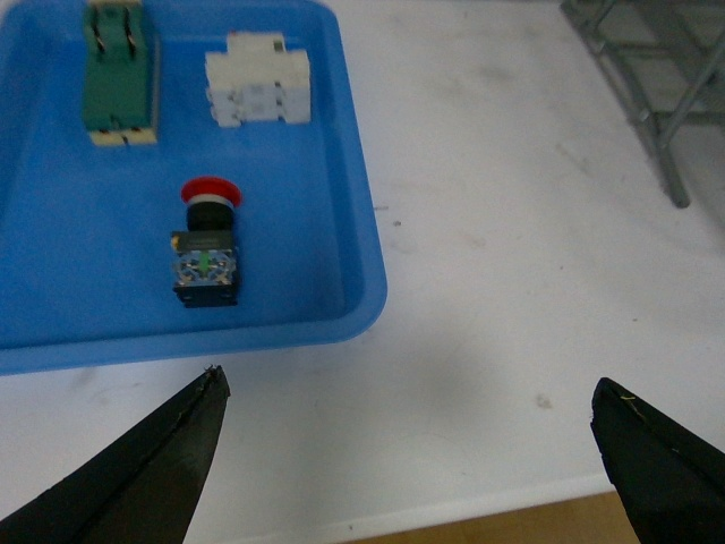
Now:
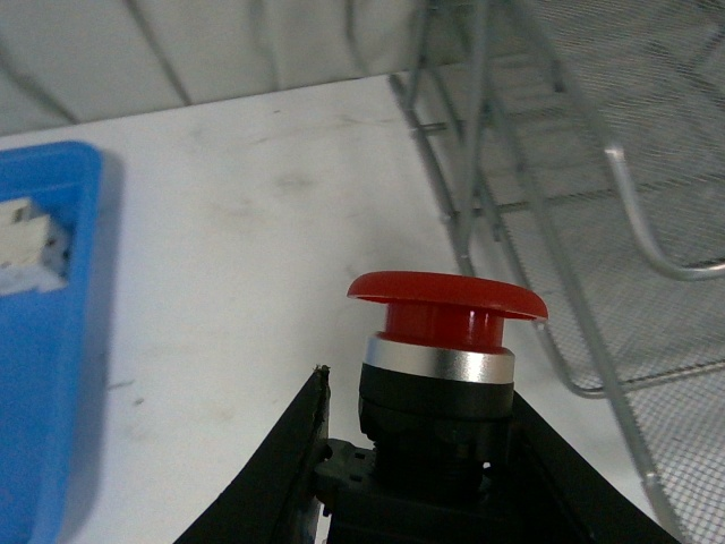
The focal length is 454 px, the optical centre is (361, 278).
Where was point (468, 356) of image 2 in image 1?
moved
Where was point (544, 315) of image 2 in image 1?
moved
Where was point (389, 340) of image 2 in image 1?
moved
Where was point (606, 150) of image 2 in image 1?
out of view
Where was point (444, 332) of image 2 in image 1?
moved
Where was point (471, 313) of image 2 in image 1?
moved
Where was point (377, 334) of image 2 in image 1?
moved
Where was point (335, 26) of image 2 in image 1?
out of view
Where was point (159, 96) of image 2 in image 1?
out of view
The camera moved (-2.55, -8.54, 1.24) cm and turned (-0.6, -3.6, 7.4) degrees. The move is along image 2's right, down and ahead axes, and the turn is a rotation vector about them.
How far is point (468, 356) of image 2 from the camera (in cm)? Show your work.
In image 1: it moved, so can't triangulate
Depth by eye ≈ 7.5 cm
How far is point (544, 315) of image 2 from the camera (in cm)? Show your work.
In image 1: it moved, so can't triangulate
Depth by eye ≈ 8.1 cm
